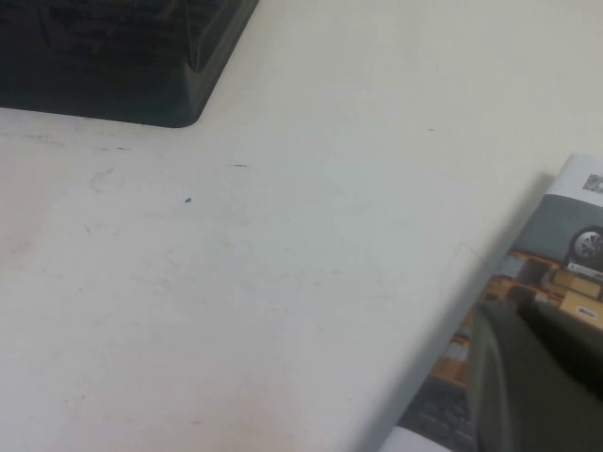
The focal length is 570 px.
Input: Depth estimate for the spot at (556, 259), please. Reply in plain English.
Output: Maybe 0.285 meters.
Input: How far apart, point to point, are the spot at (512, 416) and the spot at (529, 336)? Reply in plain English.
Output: Best guess: 0.024 meters.
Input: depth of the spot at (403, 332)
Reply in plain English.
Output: Maybe 0.278 meters.
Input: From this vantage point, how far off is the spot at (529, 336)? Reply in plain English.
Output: The spot at (529, 336) sits about 0.095 meters away.
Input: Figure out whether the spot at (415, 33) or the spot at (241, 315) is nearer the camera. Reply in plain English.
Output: The spot at (241, 315), it seems.
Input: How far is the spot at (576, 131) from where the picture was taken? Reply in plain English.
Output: Close to 0.430 meters.
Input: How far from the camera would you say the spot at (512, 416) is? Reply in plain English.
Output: That's 0.075 meters.
